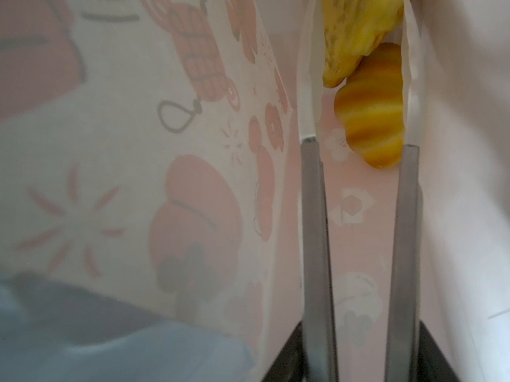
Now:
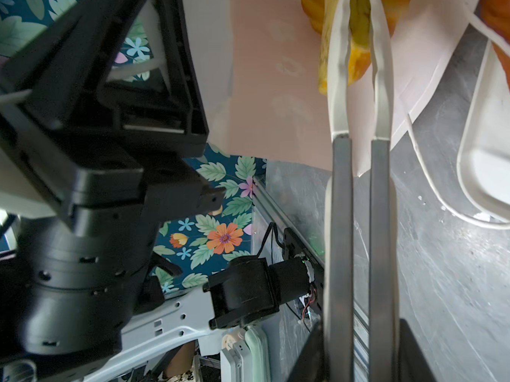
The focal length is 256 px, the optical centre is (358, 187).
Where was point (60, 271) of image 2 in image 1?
out of view
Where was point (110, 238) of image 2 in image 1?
out of view
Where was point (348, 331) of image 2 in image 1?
moved
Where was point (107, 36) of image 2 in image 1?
moved
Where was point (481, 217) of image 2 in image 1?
out of view
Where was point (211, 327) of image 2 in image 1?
out of view
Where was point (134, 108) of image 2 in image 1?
out of view
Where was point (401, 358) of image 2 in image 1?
on the gripper
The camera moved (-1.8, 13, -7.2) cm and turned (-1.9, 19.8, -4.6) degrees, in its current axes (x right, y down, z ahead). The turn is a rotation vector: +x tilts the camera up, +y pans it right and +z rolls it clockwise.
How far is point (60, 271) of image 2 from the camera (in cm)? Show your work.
Match in image 1: out of view, so can't triangulate
Estimated depth ~ 13.0 cm
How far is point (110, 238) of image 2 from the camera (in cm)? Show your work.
Match in image 1: out of view, so can't triangulate
Estimated depth ~ 13.1 cm
